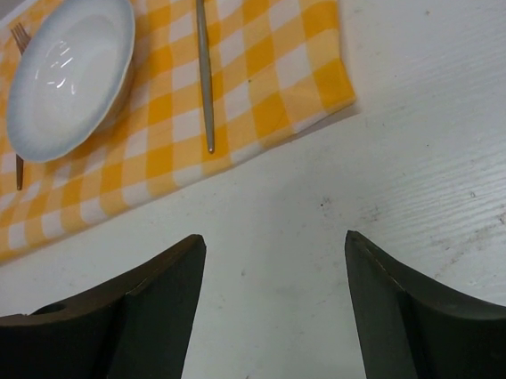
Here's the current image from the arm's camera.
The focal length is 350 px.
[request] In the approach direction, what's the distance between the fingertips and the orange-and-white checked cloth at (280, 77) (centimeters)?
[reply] about 13.1 centimeters
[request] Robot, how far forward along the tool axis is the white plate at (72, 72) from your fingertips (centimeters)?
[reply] about 24.8 centimeters
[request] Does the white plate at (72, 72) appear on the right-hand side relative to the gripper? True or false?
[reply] false
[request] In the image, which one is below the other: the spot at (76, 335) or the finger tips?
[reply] the spot at (76, 335)
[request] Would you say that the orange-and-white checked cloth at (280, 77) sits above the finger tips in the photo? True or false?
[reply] true
